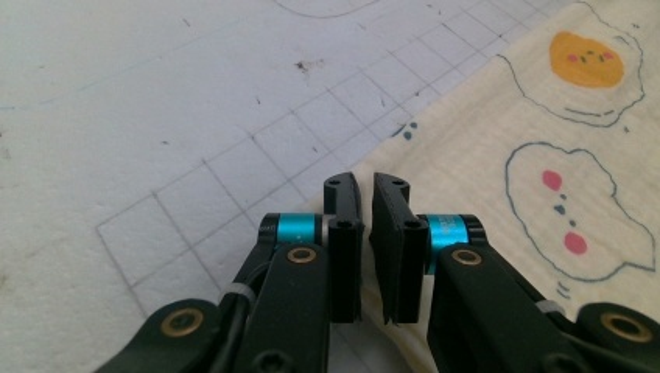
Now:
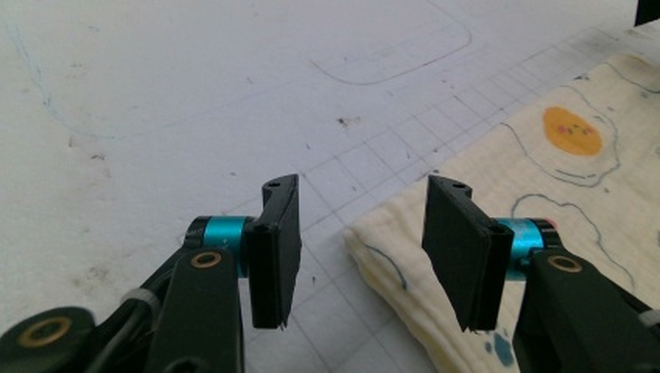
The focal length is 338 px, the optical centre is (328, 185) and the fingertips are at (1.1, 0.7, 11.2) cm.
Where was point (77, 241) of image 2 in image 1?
out of view
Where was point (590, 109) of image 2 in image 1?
[610, 29]
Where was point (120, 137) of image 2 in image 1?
[23, 107]
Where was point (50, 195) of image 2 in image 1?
out of view
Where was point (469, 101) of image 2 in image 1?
[460, 29]
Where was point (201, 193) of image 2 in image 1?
[126, 170]
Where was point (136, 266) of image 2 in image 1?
[42, 267]
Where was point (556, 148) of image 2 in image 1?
[565, 82]
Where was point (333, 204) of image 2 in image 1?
[289, 170]
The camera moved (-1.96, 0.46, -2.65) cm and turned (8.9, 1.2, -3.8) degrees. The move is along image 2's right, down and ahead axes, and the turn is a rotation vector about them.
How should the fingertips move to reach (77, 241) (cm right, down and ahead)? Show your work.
In image 1: out of view, so can't triangulate
Depth by eye ≈ 12.0 cm
Right of the camera = (x - centre x) × depth / focal length = (77 - 328) × 12.0 / 338 = -8.9 cm
Down from the camera = (y - centre y) × depth / focal length = (241 - 185) × 12.0 / 338 = 2.0 cm
From the fingertips = (right, down, depth) - fingertips = (-8.9, 2.0, 12.0) - (1.1, 0.7, 11.2) = (-10.0, 1.3, 0.8) cm
Between the fingers? no
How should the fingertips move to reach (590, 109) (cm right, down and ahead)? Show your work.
In image 1: (610, 29)
Lens distortion: small
Corrected for the turn = (610, 29) rotated by (-8.9, -1.2, 3.8) degrees = (591, 108)
Shift in x = 591 - 590 = 1 px, too small to triangulate
Depth by eye ≈ 21.6 cm
Right of the camera ≈ 17.0 cm
Down from the camera ≈ -4.9 cm
From the fingertips = (right, down, depth) - fingertips = (17.0, -4.9, 21.6) - (1.1, 0.7, 11.2) = (15.9, -5.6, 10.4) cm
Between the fingers? no
